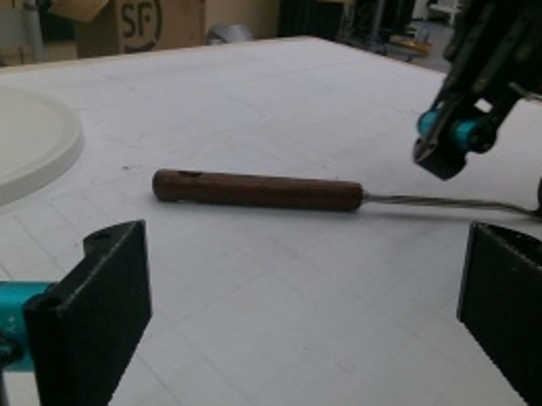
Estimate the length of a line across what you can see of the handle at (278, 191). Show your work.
Physical size ≈ 12.8 cm
Edge pixels: (152, 184), (363, 197)
Size in pixels = √((363 - 152)² + (197 - 184)²) = 211 px
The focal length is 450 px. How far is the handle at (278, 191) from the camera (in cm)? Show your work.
Depth = focal length · physical size / size in pixels = 450 · 12.8 / 211 = 27.3 cm
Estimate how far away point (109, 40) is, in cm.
178.7
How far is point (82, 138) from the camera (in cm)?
33.0
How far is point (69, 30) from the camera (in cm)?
214.2
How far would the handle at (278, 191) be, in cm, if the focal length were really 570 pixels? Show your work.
Depth = focal length · physical size / size in pixels = 570 · 12.8 / 211 = 34.6 cm
